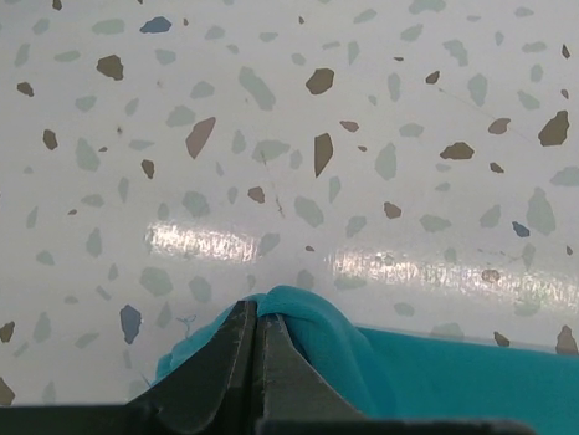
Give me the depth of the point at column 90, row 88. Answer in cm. Close to 30 centimeters.
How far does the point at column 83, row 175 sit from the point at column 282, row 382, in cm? My estimate is 25 centimeters.
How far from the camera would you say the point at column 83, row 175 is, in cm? Depth: 29 centimeters.
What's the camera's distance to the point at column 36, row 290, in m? It's 0.28 meters away.
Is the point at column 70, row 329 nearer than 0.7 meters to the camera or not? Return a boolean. True
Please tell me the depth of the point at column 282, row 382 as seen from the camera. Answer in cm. 8 centimeters.
